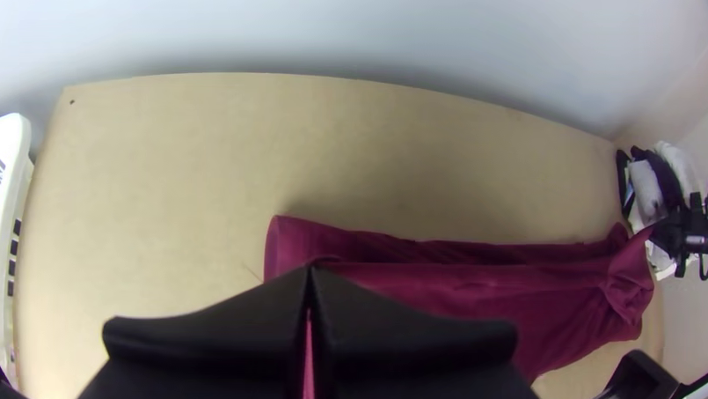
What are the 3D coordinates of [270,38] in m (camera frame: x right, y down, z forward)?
(-0.106, -0.217, 0.356)

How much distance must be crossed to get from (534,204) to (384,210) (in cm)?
22.1

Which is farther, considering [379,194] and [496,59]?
[496,59]

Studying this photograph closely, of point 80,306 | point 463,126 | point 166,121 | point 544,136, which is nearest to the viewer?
point 80,306

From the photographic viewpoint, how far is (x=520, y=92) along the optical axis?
0.53m

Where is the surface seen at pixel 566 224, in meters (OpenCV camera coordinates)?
(0.309, 0.035, 0.357)

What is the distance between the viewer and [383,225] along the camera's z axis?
0.851ft

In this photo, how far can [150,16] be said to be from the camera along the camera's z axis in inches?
10.55

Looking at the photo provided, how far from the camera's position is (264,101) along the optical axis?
0.27 meters

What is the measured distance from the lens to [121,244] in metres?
0.18

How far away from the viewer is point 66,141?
18.8cm

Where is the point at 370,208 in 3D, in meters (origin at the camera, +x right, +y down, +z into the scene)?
(0.014, 0.008, 0.262)

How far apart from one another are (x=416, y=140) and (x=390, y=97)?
6.0 centimetres

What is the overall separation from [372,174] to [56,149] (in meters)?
0.31

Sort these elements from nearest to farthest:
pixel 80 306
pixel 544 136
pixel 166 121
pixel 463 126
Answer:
pixel 80 306 → pixel 166 121 → pixel 463 126 → pixel 544 136

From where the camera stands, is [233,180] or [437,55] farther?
[437,55]

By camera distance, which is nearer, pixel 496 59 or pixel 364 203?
pixel 364 203

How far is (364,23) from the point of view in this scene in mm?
360

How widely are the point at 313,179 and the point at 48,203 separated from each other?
24.7 centimetres

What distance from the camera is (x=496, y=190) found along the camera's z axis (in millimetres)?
325

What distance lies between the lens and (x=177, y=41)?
12.52 inches

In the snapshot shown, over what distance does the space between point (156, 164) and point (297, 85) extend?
0.16 m

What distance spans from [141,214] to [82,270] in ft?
0.23
